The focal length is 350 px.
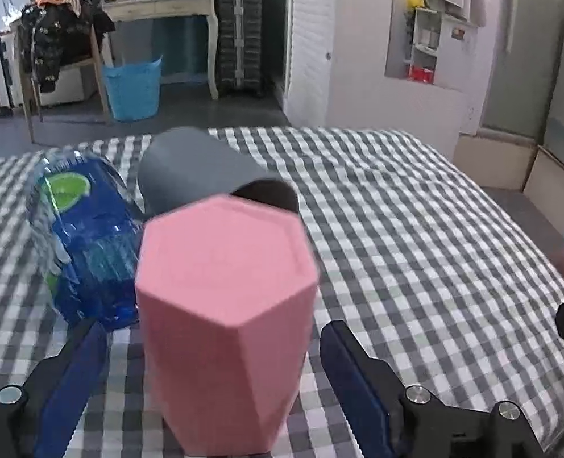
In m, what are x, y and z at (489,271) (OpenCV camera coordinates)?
(0.170, 0.032, 0.246)

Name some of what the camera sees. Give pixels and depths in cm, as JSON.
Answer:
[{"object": "blue plastic bottle", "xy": [83, 236], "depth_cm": 13.8}, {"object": "grey cup", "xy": [201, 179], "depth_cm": 18.4}, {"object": "checked tablecloth", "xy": [424, 252], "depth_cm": 25.6}, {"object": "pink hexagonal cup", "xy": [225, 328], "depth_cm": 7.5}]

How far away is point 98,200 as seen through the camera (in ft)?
0.52

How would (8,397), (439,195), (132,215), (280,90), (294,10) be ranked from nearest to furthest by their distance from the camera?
(8,397)
(132,215)
(439,195)
(294,10)
(280,90)

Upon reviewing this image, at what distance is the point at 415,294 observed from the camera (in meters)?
0.22

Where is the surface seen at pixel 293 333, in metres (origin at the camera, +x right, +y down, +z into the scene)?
(0.004, 0.028, 0.091)

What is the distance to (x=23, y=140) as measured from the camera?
1.58 meters

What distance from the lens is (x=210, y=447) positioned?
116 mm

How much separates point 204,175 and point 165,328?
0.12m

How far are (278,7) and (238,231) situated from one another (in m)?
2.45

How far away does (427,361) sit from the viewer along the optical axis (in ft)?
0.58

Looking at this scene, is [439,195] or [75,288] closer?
[75,288]

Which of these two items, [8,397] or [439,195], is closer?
[8,397]

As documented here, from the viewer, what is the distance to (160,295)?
0.08 m

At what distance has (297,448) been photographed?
0.13m

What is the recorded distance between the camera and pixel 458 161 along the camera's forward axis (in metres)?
1.41

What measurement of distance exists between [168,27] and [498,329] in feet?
8.54

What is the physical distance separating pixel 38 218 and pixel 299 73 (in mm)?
1623
